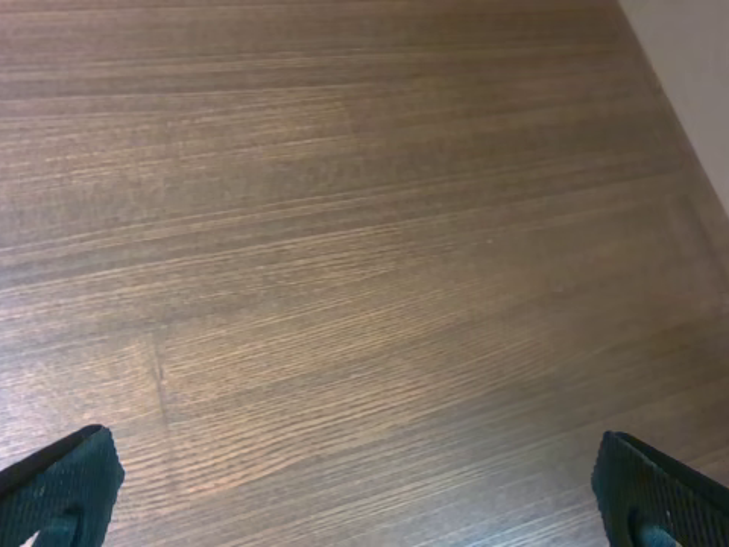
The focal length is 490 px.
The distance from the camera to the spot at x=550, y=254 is 38.2 cm.
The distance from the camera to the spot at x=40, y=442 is 26.5 cm.
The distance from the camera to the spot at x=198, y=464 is 28.2 cm.
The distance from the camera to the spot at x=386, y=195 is 36.2 cm.
